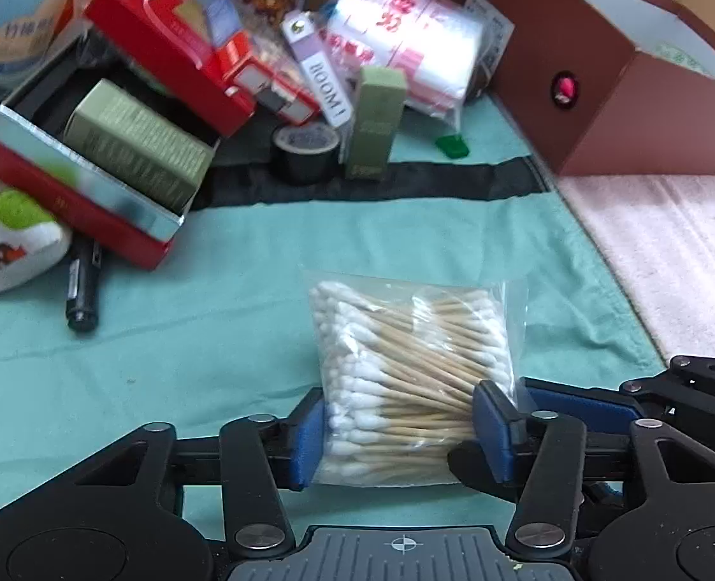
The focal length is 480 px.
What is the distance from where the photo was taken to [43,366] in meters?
0.167

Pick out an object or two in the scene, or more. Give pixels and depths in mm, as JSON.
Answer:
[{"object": "teal cloth", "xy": [61, 393], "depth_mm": 163}, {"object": "brown box", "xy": [642, 105], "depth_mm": 245}]

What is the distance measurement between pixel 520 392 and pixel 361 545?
10.3cm

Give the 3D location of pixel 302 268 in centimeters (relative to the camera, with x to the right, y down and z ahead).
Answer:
(-2.6, -1.0, 22.0)

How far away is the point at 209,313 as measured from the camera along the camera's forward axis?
0.198 m

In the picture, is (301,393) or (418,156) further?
(418,156)

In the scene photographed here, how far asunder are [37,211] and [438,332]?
16.4 centimetres

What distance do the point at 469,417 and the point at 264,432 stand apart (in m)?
0.068

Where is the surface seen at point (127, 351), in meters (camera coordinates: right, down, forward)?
(-0.096, 0.025, 0.180)

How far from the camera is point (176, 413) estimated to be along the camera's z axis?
0.169 m

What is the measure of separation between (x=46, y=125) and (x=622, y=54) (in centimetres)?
29.0

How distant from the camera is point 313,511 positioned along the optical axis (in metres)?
0.158

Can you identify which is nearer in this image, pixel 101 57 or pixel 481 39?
pixel 101 57

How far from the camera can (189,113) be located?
8.44 inches

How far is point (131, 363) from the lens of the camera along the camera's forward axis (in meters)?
0.177

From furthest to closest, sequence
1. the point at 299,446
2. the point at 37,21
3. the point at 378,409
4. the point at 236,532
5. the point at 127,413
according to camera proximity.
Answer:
the point at 37,21
the point at 127,413
the point at 378,409
the point at 299,446
the point at 236,532

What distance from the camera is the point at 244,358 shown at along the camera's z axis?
18.9cm

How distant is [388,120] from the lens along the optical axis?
234 millimetres
